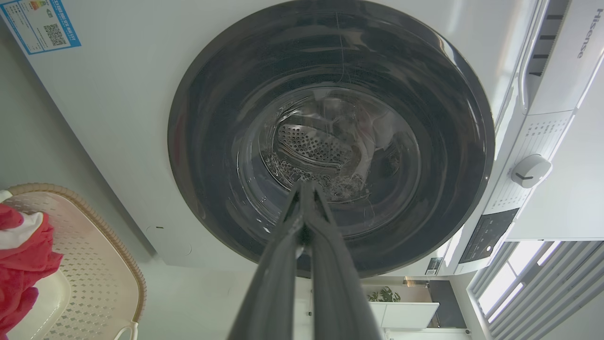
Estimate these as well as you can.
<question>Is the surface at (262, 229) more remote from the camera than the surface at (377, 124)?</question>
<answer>yes</answer>
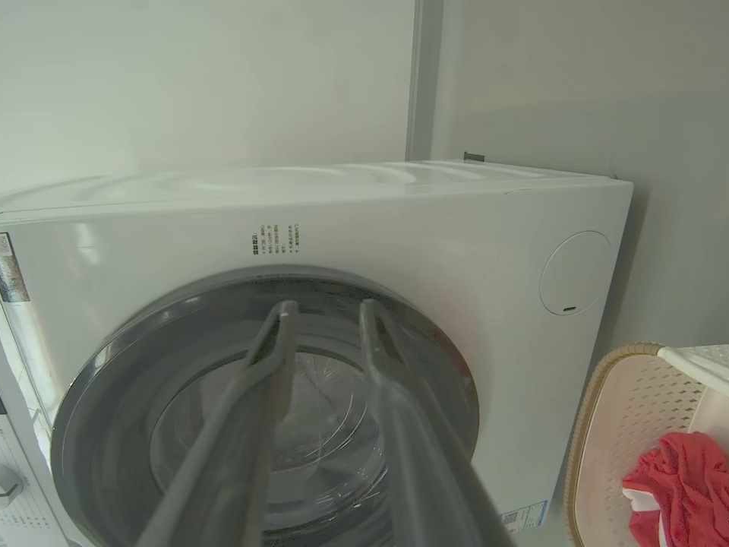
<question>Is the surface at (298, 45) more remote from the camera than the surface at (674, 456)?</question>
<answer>yes</answer>
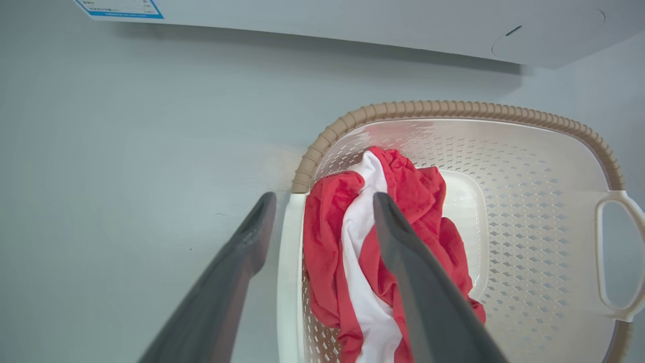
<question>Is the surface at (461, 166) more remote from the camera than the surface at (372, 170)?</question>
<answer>yes</answer>
